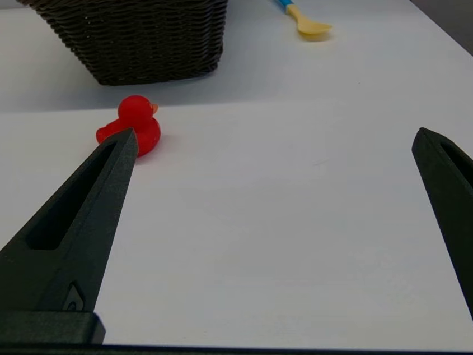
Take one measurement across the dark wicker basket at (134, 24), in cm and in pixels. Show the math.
Real size ≈ 16.3 cm
Edges: (42, 18), (225, 18)
Apparent size = 225 - 42 = 183 px
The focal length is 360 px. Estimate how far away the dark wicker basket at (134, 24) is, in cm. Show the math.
Depth = focal length * real size / apparent size = 360 * 16.3 / 183 = 32.1 cm
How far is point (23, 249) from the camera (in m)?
0.074
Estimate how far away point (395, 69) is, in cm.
38.2
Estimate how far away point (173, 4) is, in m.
0.306
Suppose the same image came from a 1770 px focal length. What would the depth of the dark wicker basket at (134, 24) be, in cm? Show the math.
Depth = focal length * real size / apparent size = 1770 * 16.3 / 183 = 157.7 cm
